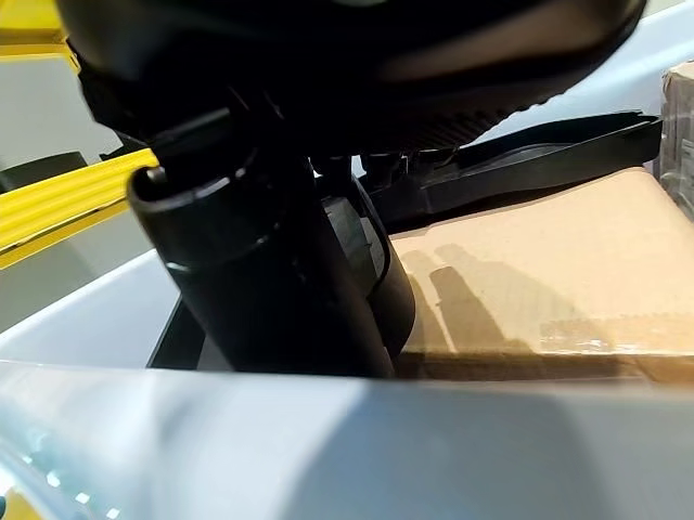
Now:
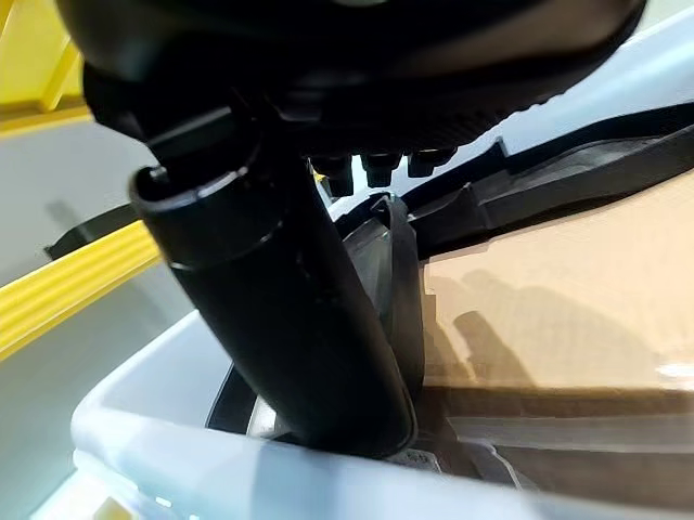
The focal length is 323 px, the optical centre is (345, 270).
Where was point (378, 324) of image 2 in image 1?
on the gripper
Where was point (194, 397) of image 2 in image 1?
[98, 357]
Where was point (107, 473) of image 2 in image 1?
out of view
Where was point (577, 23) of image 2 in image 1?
on the gripper
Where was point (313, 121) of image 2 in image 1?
on the gripper
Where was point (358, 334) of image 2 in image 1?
on the gripper
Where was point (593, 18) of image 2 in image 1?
on the gripper
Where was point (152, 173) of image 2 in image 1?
on the gripper
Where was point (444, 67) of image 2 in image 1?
on the gripper
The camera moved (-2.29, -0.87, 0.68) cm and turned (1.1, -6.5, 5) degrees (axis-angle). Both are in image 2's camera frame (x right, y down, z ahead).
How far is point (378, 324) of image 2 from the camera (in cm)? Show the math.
In image 1: it moves with the camera, so can't triangulate
Estimated depth ≈ 7.5 cm
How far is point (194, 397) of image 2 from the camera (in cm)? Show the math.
In image 1: (98, 357)
Lens distortion: small
Without the rotation = (98, 357) rotated by (-1.1, 6.5, -5) degrees = (158, 375)
Disparity in x = 158 - 194 = -36 px
Pixels from centre = 158 - 345 = -187 px
Depth = (focal length · move right - pixels from centre · move ahead) / disparity = (323 · (-2.29) - (-187) · 0.68) / (-36) = (-739.67 - (-127.16)) / (-36) = -612.51 / (-36) = 17.0 cm
